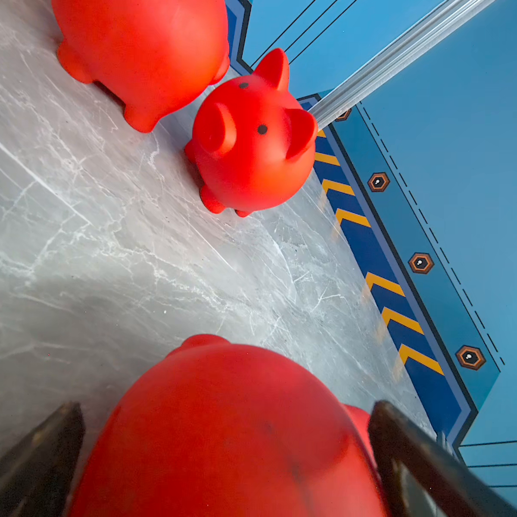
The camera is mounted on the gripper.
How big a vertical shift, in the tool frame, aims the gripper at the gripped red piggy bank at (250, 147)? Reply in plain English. Jog 5.8 centimetres up.
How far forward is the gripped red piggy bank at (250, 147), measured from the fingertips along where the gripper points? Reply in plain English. Still 15.7 centimetres.
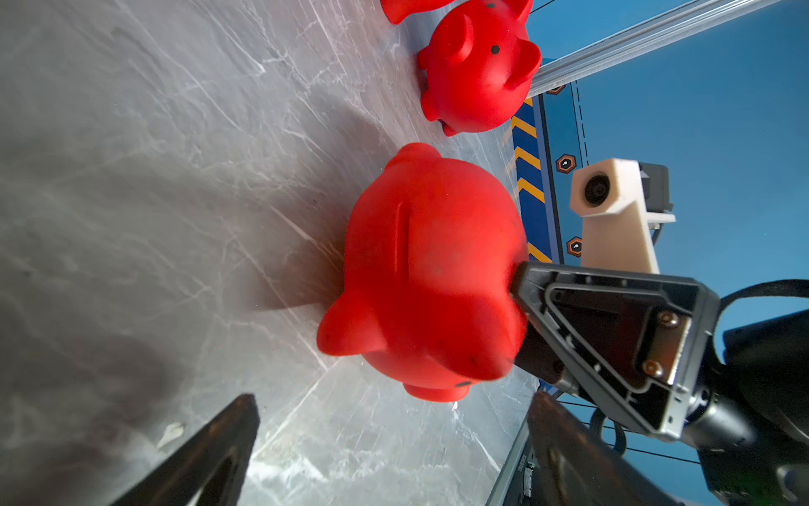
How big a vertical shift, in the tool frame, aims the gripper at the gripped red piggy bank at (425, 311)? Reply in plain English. Jog 1.2 centimetres up.
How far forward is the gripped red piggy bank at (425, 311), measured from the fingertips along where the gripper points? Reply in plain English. Still 3.3 centimetres.
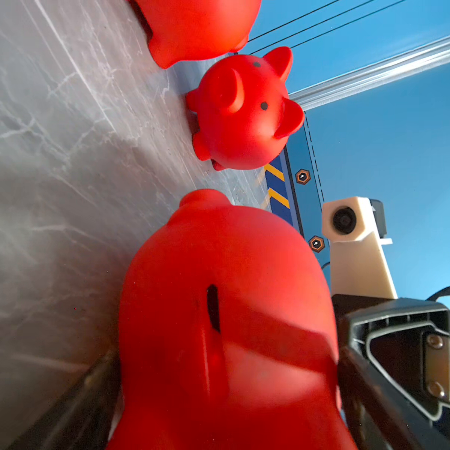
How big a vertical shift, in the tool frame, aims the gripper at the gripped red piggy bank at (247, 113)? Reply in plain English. Jog 6.7 centimetres up.
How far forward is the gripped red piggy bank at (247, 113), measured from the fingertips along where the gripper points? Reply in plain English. Still 17.7 centimetres.
